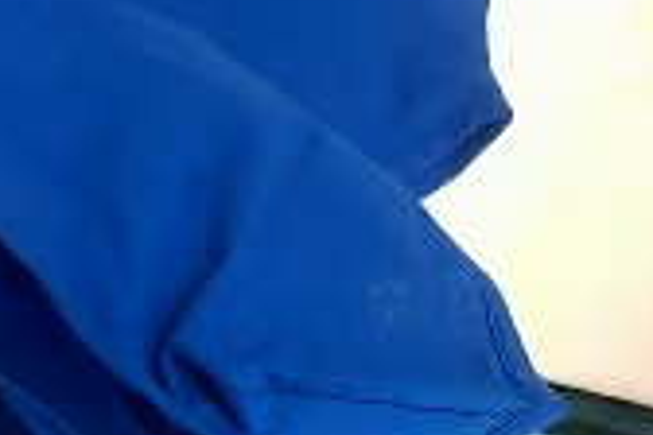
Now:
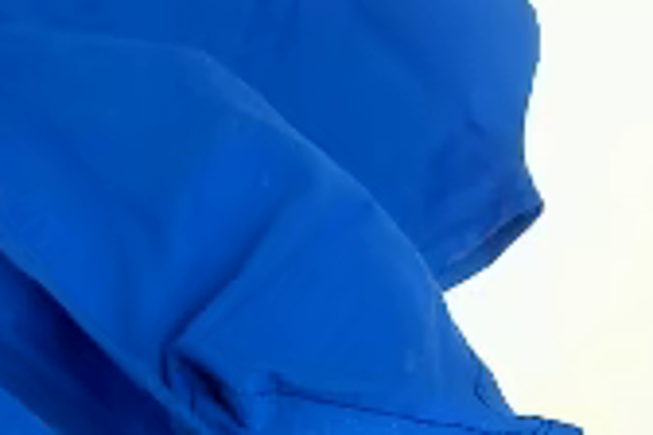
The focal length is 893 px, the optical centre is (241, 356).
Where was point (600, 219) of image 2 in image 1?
[533, 130]
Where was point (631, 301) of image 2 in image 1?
[558, 213]
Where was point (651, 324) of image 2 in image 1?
[574, 236]
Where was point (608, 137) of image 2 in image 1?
[544, 48]
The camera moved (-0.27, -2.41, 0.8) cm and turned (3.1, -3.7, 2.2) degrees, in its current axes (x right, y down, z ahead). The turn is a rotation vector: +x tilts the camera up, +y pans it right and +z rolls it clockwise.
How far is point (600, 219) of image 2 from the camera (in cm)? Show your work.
In image 1: (533, 130)
Lens distortion: small
With the camera's turn undone = (533, 130) rotated by (-3.1, 3.7, -2.2) degrees = (586, 164)
Shift in y = 164 - 219 = -55 px
Pixels from centre = 164 - 356 = -192 px
Depth = (focal length × move down - pixels from centre × move ahead) / shift = (893 × (-2.41) - (-192) × 0.8) / (-55) = (-2152.13 - (-153.6)) / (-55) = -1998.53 / (-55) = 36.3 cm
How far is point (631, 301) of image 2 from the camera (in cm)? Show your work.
In image 1: (558, 213)
Lens distortion: small
With the camera's turn undone = (558, 213) rotated by (-3.1, 3.7, -2.2) degrees = (617, 246)
Shift in y = 246 - 301 = -55 px
Pixels from centre = 246 - 356 = -110 px
Depth = (focal length × move down - pixels from centre × move ahead) / shift = (893 × (-2.41) - (-110) × 0.8) / (-55) = (-2152.13 - (-88)) / (-55) = -2064.13 / (-55) = 37.5 cm
